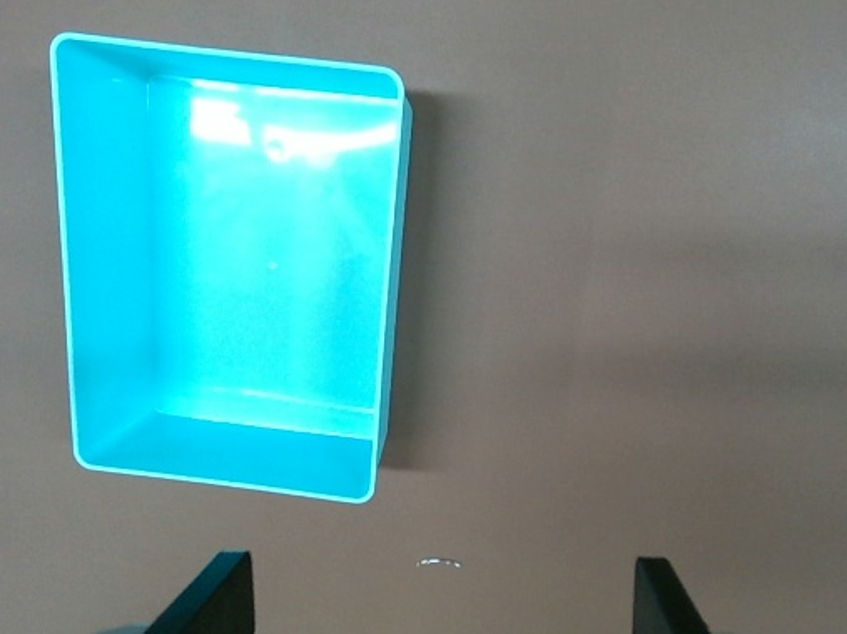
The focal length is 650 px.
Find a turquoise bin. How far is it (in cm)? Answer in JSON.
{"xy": [234, 182], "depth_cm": 54.5}
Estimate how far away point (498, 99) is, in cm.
52.0
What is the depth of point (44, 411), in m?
0.61
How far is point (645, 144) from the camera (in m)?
0.53
